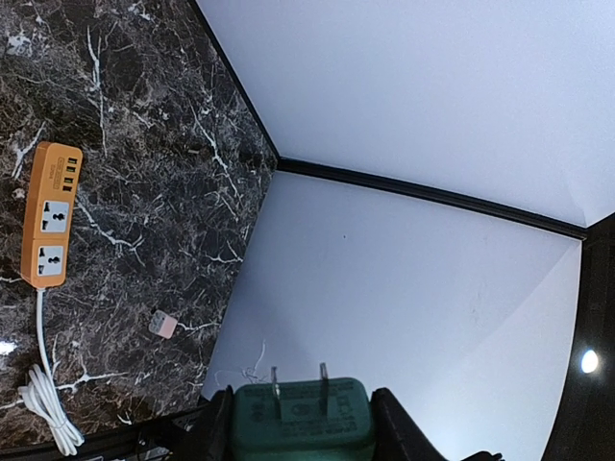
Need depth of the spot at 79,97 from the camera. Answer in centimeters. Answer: Estimated at 30.5 cm.
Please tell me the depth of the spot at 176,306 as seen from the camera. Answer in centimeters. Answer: It's about 60.4 cm away.
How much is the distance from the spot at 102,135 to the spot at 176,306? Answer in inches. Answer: Roughly 14.4 in.
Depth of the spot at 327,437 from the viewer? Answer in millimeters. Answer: Looks like 74 mm.
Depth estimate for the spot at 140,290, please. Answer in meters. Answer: Maybe 0.495 m.
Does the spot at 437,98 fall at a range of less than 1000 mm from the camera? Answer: yes
